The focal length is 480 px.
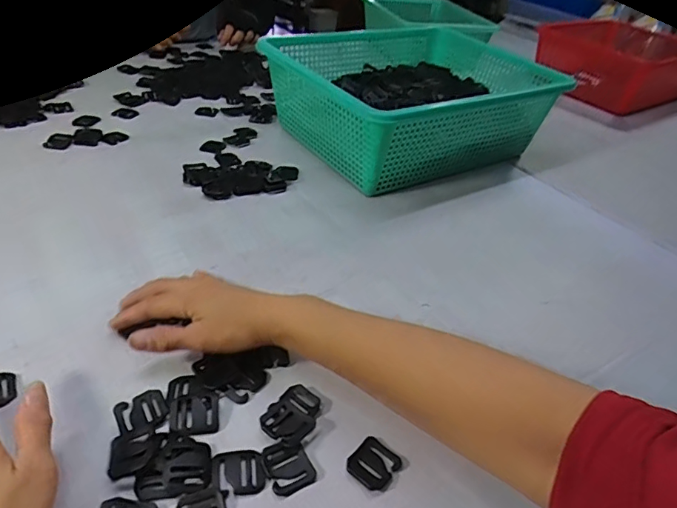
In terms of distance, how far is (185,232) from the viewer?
0.528 meters

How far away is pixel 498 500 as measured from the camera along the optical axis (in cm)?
32.8

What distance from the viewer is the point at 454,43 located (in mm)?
840

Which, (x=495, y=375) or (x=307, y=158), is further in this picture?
(x=307, y=158)

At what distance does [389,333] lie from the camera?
1.092 ft

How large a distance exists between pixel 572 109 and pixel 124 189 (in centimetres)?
86.4

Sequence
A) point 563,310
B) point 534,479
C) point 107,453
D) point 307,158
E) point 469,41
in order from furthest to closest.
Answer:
point 469,41 → point 307,158 → point 563,310 → point 107,453 → point 534,479

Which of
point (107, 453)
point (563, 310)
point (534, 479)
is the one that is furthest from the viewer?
point (563, 310)

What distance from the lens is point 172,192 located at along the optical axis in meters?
0.588

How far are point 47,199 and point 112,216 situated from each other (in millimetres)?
82

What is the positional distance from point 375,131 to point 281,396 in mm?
317

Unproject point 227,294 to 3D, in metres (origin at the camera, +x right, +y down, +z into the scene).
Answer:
(-0.088, 0.032, 0.384)

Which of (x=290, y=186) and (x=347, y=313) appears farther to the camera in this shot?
(x=290, y=186)

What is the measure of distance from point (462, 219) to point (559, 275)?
0.128m

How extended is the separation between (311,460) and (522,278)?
0.309m

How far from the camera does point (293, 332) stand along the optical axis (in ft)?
1.167

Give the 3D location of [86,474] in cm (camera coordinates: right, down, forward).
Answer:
(-16.4, 14.3, 31.5)

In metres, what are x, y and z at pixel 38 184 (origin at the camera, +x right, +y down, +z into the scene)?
(-0.355, -0.082, 0.574)

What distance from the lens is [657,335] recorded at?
46.9 cm

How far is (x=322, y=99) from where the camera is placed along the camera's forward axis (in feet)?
2.034

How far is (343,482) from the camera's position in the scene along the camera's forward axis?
0.327 m

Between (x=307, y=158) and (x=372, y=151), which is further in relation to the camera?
(x=307, y=158)

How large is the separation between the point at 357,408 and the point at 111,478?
17.4 centimetres
